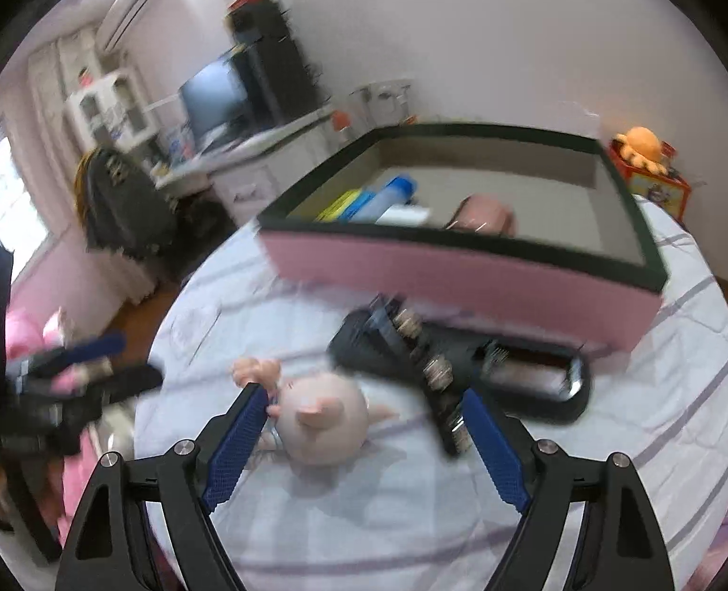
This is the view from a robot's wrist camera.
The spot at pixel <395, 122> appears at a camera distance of 106cm.
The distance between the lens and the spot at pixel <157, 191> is 96cm.
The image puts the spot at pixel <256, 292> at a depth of 24cm.
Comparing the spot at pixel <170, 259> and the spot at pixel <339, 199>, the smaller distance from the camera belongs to the spot at pixel <339, 199>.
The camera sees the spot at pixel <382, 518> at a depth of 10cm.
